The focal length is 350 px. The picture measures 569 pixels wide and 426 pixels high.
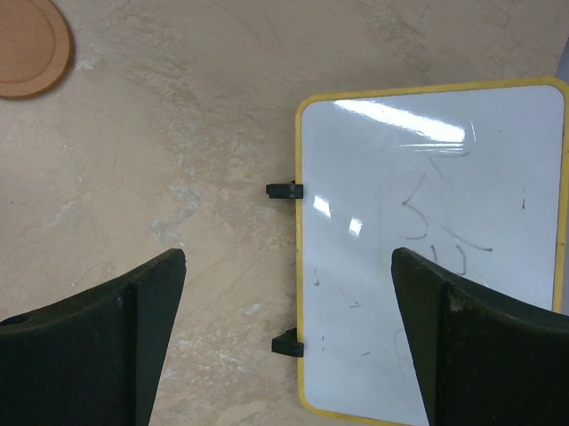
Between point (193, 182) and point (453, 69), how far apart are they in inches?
12.30

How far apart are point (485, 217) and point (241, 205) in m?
0.21

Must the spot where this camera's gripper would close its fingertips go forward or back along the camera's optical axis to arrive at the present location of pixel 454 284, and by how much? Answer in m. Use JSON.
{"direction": "back", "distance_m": 0.050}

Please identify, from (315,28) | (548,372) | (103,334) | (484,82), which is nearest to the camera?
(548,372)

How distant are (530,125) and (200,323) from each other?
324 mm

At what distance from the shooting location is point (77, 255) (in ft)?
0.96

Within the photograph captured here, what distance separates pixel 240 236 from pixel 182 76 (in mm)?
153

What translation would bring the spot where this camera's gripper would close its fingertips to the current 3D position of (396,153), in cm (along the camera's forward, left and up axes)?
(14.1, -8.9, 7.0)

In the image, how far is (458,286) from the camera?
99 mm

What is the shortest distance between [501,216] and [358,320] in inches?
5.78

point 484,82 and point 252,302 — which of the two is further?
point 252,302

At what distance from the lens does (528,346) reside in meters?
0.07

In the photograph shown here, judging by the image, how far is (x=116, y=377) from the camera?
0.299 ft

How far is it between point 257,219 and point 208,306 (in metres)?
0.10

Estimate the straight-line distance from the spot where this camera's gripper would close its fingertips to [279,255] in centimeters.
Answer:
19.8

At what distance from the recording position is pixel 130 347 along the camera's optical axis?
0.326ft

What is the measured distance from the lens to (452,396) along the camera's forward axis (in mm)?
96

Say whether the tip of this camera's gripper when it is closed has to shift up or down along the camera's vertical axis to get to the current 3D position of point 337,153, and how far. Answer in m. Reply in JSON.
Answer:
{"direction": "up", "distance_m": 0.071}

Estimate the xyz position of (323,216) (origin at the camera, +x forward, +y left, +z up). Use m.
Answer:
(0.313, -0.029, 0.001)

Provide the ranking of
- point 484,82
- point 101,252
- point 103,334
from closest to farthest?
point 103,334 < point 484,82 < point 101,252

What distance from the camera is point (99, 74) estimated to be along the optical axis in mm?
288

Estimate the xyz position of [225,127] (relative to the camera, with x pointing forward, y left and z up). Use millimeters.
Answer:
(321, 60, 83)

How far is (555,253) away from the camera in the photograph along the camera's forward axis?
0.866ft

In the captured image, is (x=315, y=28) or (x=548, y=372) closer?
(x=548, y=372)

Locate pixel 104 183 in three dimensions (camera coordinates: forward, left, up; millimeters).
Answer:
(296, 159, 29)

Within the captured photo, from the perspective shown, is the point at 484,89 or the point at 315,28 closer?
the point at 484,89

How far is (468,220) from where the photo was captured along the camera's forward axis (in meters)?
0.28
